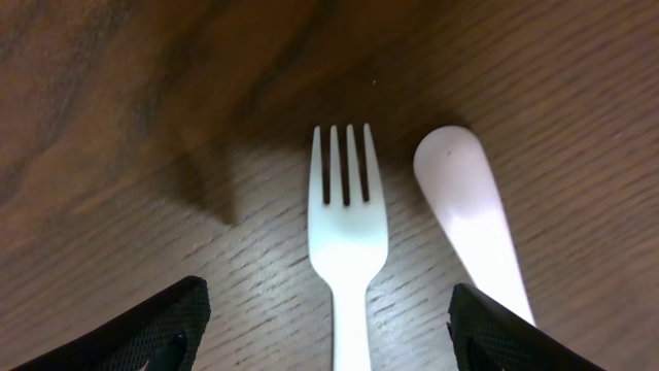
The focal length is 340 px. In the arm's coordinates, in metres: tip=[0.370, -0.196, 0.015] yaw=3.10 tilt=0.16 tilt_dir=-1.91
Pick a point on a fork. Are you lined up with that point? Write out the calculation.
Fork: pixel (348, 236)
Spot straight below the gripper: (323, 271)
Offset right in the picture ≈ 0.007 m
Offset up in the picture ≈ 0.013 m
Picture right, in the arm's axes = (cos(yaw), sin(yaw)) = (cos(3.10), sin(3.10)) = (-0.999, 0.042)
Picture up, in the arm's axes = (-sin(yaw), cos(yaw)) = (-0.042, -0.999)
Move = offset right * picture right + offset up * picture up = 0.007 * (-0.999, 0.042) + 0.013 * (-0.042, -0.999) = (-0.008, -0.013) m
Target = tip + move = (0.370, -0.196) + (-0.008, -0.013) = (0.362, -0.209) m
Distance to move = sqrt((-0.008)^2 + (-0.013)^2) = 0.015 m
Lined up (within 0.02 m)? 0.015 < 0.02, so yes
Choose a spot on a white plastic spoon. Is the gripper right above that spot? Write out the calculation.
White plastic spoon: pixel (451, 166)
Spot straight below the gripper: (323, 271)
Offset right in the picture ≈ 0.037 m
Offset up in the picture ≈ 0.038 m
Picture right, in the arm's axes = (cos(yaw), sin(yaw)) = (cos(3.10), sin(3.10)) = (-0.999, 0.042)
Picture up, in the arm's axes = (-sin(yaw), cos(yaw)) = (-0.042, -0.999)
Move = offset right * picture right + offset up * picture up = 0.037 * (-0.999, 0.042) + 0.038 * (-0.042, -0.999) = (-0.039, -0.036) m
Target = tip + move = (0.370, -0.196) + (-0.039, -0.036) = (0.331, -0.232) m
Distance to move = sqrt((-0.039)^2 + (-0.036)^2) = 0.053 m
Lined up (within 0.02 m)? 0.053 >= 0.02, so no
